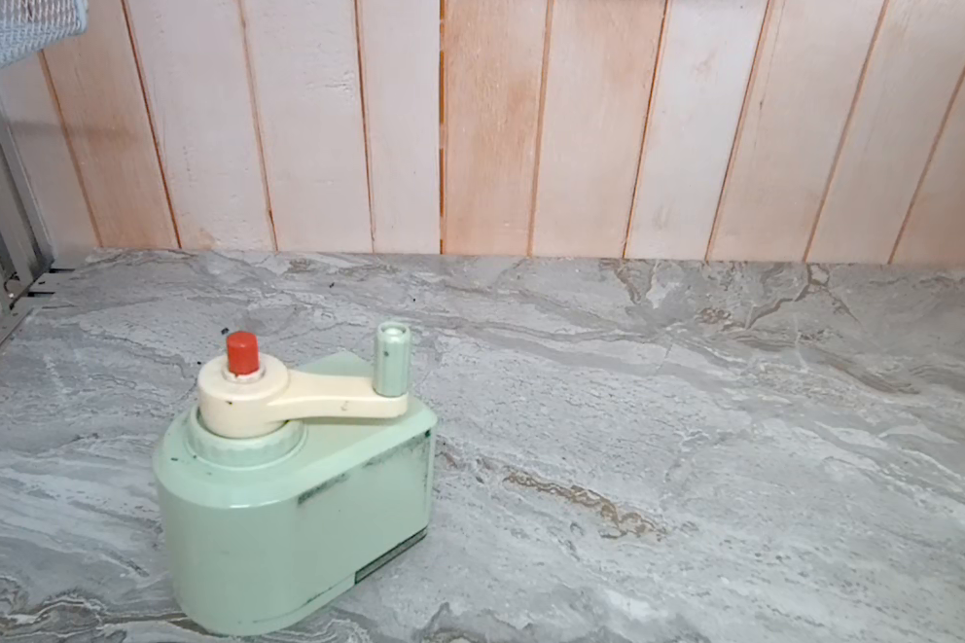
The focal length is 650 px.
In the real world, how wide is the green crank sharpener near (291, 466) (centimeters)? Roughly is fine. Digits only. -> 9
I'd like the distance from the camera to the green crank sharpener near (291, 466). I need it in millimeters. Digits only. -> 192
